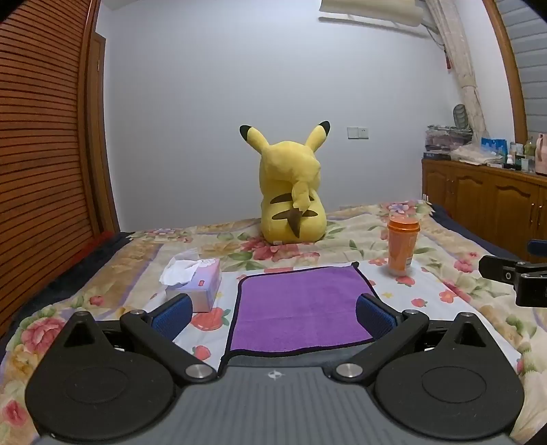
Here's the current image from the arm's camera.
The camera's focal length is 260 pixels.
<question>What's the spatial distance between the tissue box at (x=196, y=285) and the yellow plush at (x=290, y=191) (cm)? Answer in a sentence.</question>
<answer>The real-world distance between the tissue box at (x=196, y=285) and the yellow plush at (x=290, y=191) is approximately 47.9 centimeters.</answer>
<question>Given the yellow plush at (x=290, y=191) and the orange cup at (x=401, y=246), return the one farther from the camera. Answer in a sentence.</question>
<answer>Comparing how far the yellow plush at (x=290, y=191) and the orange cup at (x=401, y=246) are from the camera, the farther is the yellow plush.</answer>
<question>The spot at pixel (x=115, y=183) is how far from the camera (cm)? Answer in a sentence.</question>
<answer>Along the camera's viewing axis, the spot at pixel (x=115, y=183) is 169.9 centimeters out.</answer>
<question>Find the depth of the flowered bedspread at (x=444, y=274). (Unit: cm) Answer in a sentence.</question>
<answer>The flowered bedspread at (x=444, y=274) has a depth from the camera of 55.4 centimeters.</answer>
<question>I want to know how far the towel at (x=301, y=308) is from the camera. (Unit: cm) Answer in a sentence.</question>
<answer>The depth of the towel at (x=301, y=308) is 47.1 centimeters.</answer>
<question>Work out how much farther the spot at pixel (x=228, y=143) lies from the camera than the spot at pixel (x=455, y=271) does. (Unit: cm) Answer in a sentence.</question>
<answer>Along the optical axis, the spot at pixel (x=228, y=143) is offset behind the spot at pixel (x=455, y=271) by 113.6 centimeters.</answer>
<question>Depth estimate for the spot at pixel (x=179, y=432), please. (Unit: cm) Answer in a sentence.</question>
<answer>From the look of it, the spot at pixel (x=179, y=432) is 3.9 centimeters from the camera.</answer>
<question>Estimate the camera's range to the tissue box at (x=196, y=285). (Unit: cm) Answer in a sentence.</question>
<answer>The camera is separated from the tissue box at (x=196, y=285) by 47.1 centimeters.</answer>
